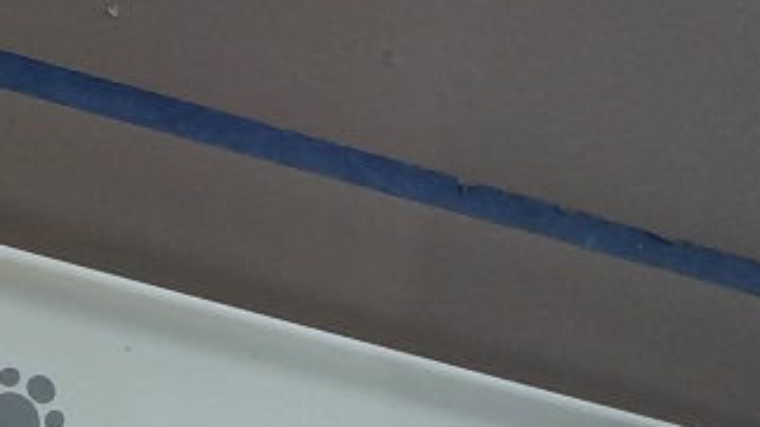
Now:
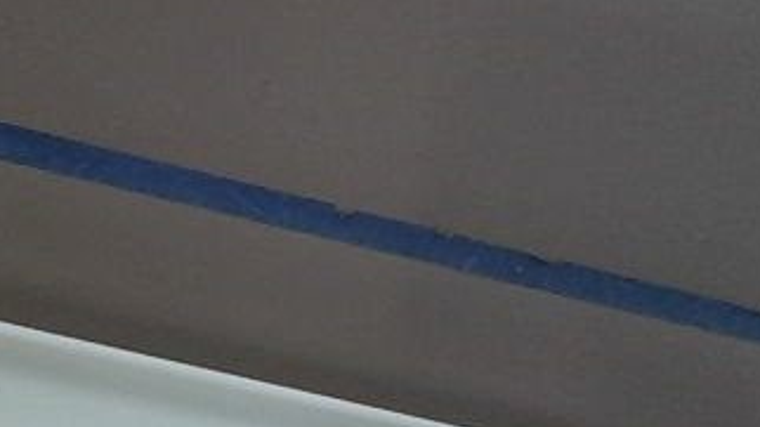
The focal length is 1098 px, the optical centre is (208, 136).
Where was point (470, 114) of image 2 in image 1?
[593, 89]
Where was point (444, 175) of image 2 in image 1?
[567, 149]
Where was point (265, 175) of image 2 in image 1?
[390, 144]
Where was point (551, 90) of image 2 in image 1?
[673, 67]
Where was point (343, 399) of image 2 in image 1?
[465, 370]
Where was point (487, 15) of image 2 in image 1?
out of view
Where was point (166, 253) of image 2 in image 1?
[292, 219]
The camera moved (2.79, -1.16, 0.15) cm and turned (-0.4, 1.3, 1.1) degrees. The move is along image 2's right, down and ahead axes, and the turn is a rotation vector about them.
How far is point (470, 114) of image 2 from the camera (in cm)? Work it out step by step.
In image 1: (593, 89)
Lens distortion: small
Corrected for the turn = (593, 89) rotated by (0.4, -1.3, -1.1) degrees = (564, 75)
Parallax in x = 564 - 470 = 94 px
Pixels from centre = 564 - 208 = 356 px
Depth = (focal length * move right - pixels from centre * move ahead) / parallax = (1098 * 2.79 - 356 * 0.15) / 94 = (3063.42 - 53.4) / 94 = 3010.02 / 94 = 32.0 cm
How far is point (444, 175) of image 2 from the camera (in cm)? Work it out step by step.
In image 1: (567, 149)
Lens distortion: small
Corrected for the turn = (567, 149) rotated by (0.4, -1.3, -1.1) degrees = (540, 135)
Parallax in x = 540 - 444 = 96 px
Pixels from centre = 540 - 208 = 332 px
Depth = (focal length * move right - pixels from centre * move ahead) / parallax = (1098 * 2.79 - 332 * 0.15) / 96 = (3063.42 - 49.8) / 96 = 3013.62 / 96 = 31.4 cm
